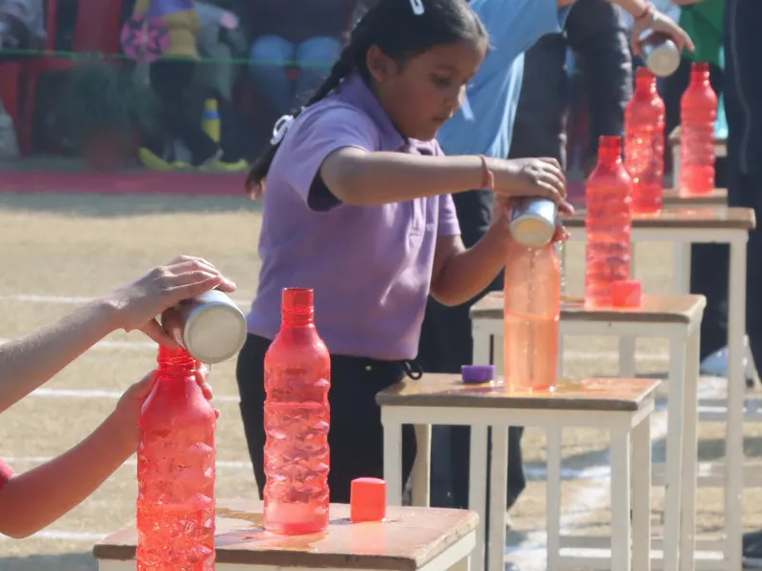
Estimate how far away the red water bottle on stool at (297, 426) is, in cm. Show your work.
Edges: (299, 289), (294, 534)
Real size across the view ~ 38.4 cm
Size in the image = sqrt((299 - 294)**2 + (534 - 289)**2) = 245 px
Focal length ~ 5140 px
Distance = focal length * real size / size in the image = 5140 * 38.4 / 245 = 805.6 cm
